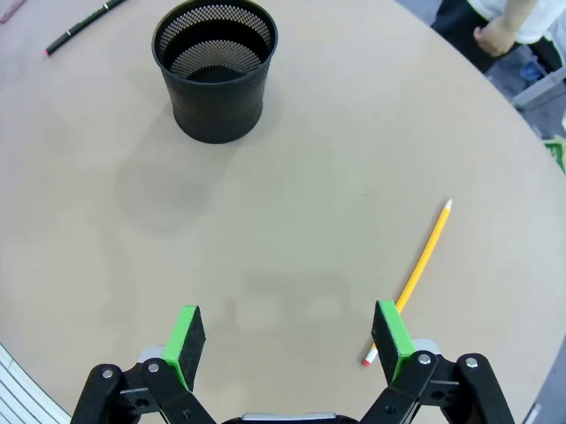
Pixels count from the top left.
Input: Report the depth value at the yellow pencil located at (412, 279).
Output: Roughly 278 millimeters.
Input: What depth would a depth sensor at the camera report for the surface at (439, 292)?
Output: It's roughly 286 millimeters from the lens.
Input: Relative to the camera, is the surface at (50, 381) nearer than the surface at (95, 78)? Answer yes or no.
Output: yes
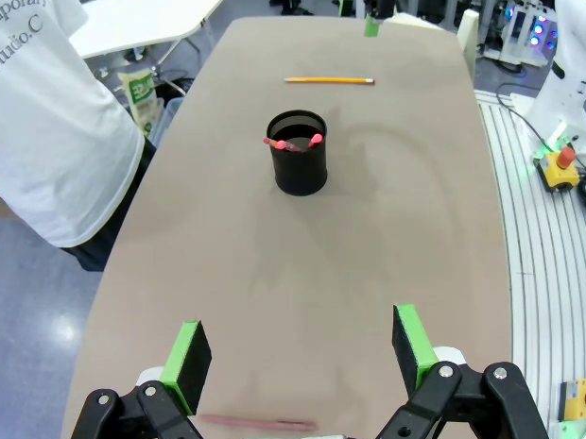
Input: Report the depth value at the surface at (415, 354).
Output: Roughly 103 millimeters.
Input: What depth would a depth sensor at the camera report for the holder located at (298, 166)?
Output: It's roughly 460 millimeters from the lens.
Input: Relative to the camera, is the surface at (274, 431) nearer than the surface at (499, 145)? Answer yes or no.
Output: yes
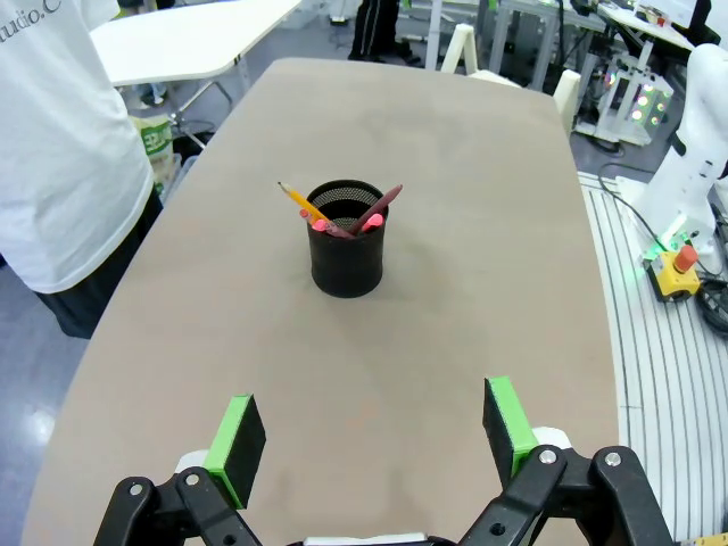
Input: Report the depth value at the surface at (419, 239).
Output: Roughly 507 millimeters.
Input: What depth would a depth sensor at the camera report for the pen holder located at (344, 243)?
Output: It's roughly 379 millimeters from the lens.
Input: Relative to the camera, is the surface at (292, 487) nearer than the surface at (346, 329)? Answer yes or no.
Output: yes
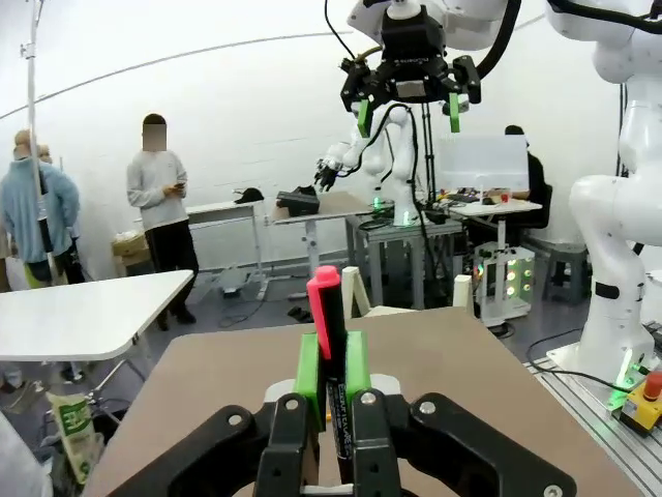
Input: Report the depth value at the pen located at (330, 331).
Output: Roughly 139 millimeters.
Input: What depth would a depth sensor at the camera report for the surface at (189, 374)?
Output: It's roughly 576 millimeters from the lens.
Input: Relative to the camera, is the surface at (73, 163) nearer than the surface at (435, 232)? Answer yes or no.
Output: no
